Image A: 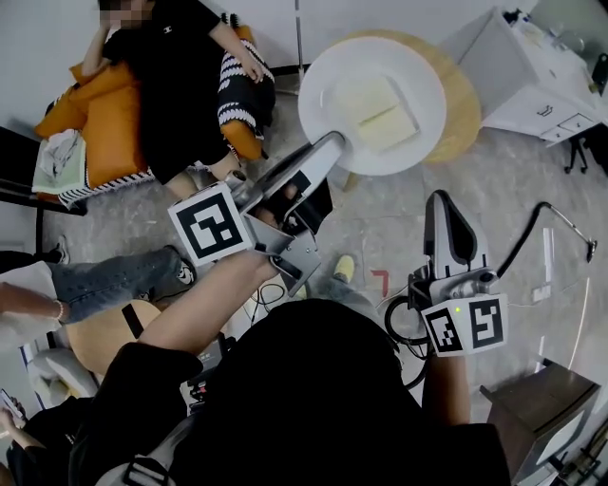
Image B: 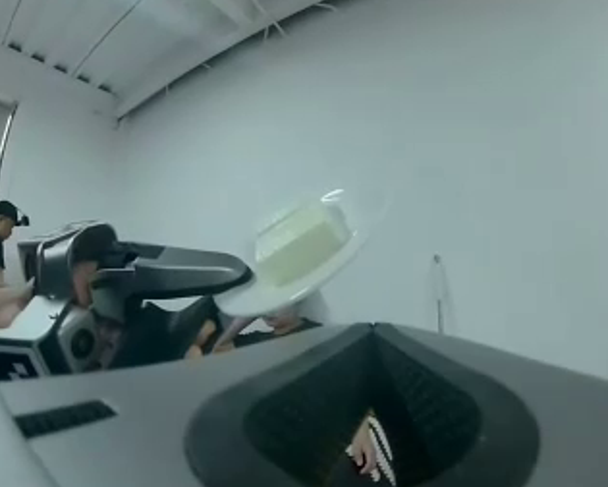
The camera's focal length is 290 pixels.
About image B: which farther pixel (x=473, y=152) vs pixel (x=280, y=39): pixel (x=280, y=39)
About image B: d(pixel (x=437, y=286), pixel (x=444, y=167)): 48 cm
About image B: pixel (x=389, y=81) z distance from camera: 117 cm
